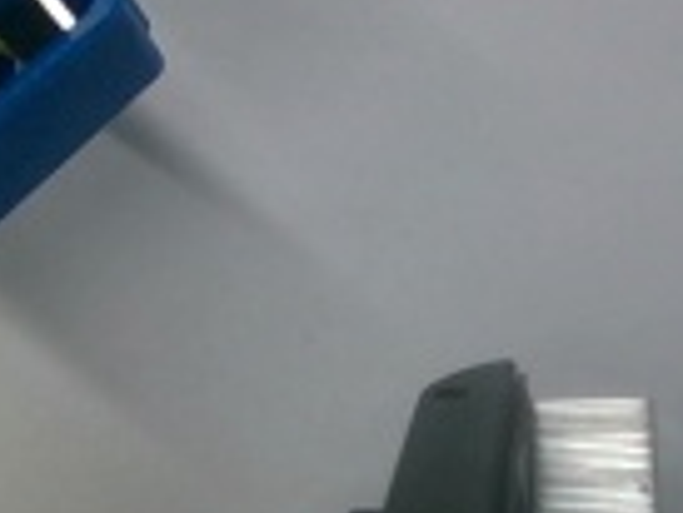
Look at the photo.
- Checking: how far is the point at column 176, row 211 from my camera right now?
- 5.1 in
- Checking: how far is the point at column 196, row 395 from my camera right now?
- 4.8 in
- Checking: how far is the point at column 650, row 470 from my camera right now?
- 4.1 in
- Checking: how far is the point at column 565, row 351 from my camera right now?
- 4.5 in
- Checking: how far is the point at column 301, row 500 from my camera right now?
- 4.5 in
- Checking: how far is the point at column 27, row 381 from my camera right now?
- 5.0 in
